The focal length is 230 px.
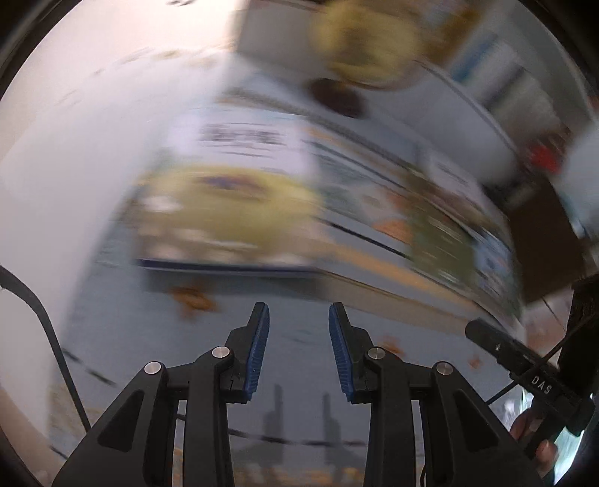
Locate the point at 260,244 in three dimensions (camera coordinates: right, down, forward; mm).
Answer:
(-31, -4, 189)

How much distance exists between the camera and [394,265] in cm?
26.2

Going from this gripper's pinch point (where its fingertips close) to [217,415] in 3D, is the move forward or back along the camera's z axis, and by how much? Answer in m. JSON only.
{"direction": "back", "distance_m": 0.081}

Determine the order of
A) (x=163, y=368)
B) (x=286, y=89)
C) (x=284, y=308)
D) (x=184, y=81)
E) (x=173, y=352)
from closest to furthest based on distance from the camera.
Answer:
(x=163, y=368) → (x=173, y=352) → (x=284, y=308) → (x=184, y=81) → (x=286, y=89)

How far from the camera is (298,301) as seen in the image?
20.6 centimetres

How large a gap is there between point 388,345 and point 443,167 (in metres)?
0.41

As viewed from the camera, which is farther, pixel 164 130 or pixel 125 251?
pixel 164 130

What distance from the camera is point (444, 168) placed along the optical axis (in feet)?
1.36

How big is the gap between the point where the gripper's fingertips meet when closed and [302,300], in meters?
0.08

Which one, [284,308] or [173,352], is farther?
[284,308]

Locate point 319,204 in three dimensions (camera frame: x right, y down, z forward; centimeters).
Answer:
(2.5, -5.1, 26.1)

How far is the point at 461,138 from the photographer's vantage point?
0.45 m

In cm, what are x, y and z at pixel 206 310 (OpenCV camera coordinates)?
(-7.6, 5.1, 17.6)

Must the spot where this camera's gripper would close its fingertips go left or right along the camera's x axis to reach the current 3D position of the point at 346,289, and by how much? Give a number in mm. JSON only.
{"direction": "right", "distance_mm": 50}

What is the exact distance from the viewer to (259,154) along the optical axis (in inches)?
9.01

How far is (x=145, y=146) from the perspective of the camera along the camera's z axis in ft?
0.71

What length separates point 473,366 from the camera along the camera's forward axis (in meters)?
0.24

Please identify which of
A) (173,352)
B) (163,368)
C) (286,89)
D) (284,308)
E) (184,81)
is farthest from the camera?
(286,89)

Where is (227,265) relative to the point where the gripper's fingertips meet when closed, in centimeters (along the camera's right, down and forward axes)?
(-5.5, -2.2, 4.5)

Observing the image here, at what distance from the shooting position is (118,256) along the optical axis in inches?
6.43

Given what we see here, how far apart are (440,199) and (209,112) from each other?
15.48 inches

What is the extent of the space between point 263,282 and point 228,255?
0.142 ft

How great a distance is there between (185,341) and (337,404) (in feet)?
0.48

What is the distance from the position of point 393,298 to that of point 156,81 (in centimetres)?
52.2

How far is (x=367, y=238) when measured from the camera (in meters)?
0.27

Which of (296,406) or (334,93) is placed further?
(334,93)

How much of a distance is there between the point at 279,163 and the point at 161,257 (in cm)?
15.0
